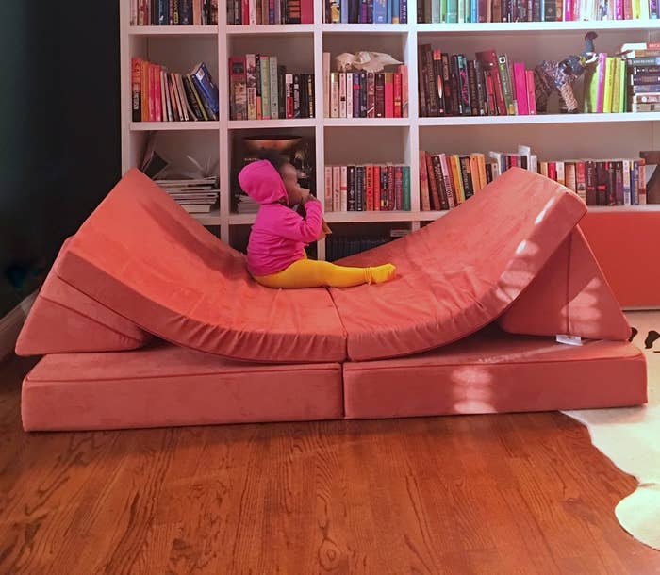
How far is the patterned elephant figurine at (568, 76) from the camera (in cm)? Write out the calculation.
Edge pixels: (594, 32), (537, 112)
Real span: about 45.2 cm
Span in pixels = sqrt((594 - 537)^2 + (112 - 32)^2) = 98 px
Focal length: about 900 px
Distance = focal length * real span / span in pixels = 900 * 45.2 / 98 = 415.1 cm
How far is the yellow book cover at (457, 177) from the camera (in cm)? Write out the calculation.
Edge pixels: (454, 154), (460, 204)
Real span: about 22.8 cm
Span in pixels = sqrt((460 - 454)^2 + (204 - 154)^2) = 50 px
Distance = focal length * real span / span in pixels = 900 * 22.8 / 50 = 410.4 cm
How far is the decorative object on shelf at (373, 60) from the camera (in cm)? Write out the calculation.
Edge pixels: (334, 60), (403, 63)
Real span: about 31.4 cm
Span in pixels = sqrt((403 - 334)^2 + (63 - 60)^2) = 69 px
Distance = focal length * real span / span in pixels = 900 * 31.4 / 69 = 409.6 cm
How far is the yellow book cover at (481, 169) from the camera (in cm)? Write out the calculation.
Edge pixels: (479, 153), (482, 187)
Real span: about 15.8 cm
Span in pixels = sqrt((482 - 479)^2 + (187 - 153)^2) = 34 px
Distance = focal length * real span / span in pixels = 900 * 15.8 / 34 = 418.2 cm
